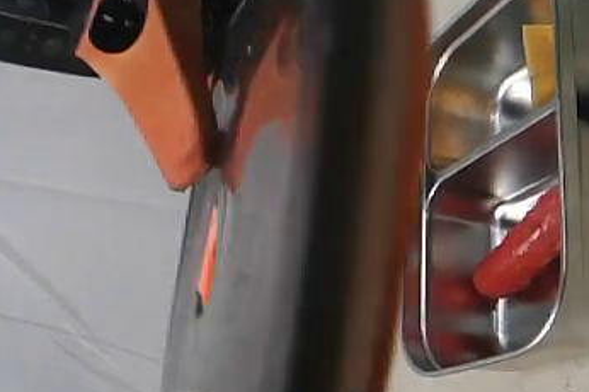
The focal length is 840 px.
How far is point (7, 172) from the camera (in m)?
0.803
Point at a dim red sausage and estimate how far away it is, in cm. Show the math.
Position in the image: (528, 251)
Endpoints: (511, 232), (546, 264)
Apparent size = √((546 − 511)² + (264 − 232)²) = 47 px
Actual size ≈ 2.6 cm
Distance from the camera = focal length × actual size ÷ apparent size = 840 × 2.6 ÷ 47 = 46.5 cm
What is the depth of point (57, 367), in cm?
78.1
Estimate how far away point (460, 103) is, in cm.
56.2
